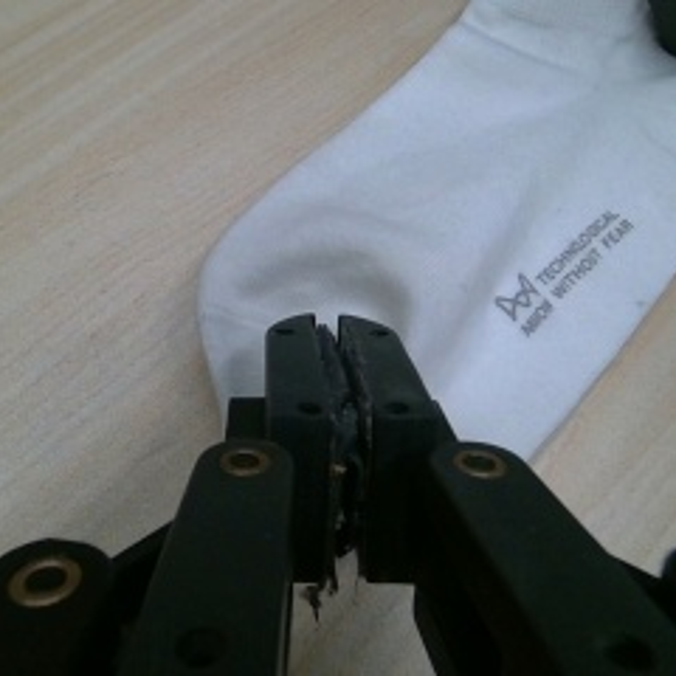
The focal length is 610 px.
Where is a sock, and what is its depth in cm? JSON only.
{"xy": [494, 221], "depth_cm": 13.6}
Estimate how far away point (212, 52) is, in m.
0.15
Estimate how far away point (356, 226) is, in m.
0.12
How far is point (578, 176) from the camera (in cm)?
14.9
